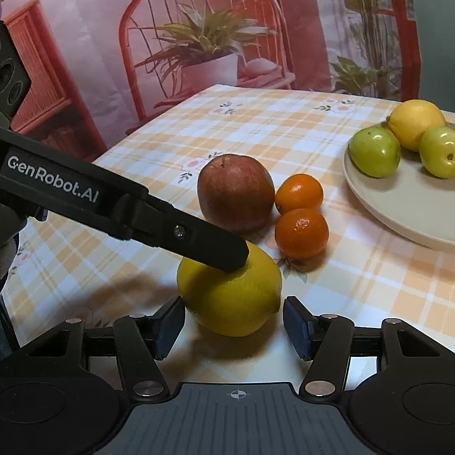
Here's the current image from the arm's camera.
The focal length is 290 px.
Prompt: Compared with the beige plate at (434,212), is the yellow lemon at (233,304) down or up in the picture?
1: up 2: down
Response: 2

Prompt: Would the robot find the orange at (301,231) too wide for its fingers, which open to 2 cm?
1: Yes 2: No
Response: 1

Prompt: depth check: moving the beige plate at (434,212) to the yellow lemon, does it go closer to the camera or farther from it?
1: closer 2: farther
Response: 1

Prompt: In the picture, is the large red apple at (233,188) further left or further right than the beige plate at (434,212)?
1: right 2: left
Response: 2

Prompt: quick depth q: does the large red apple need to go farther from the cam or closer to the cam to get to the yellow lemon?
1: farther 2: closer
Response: 2

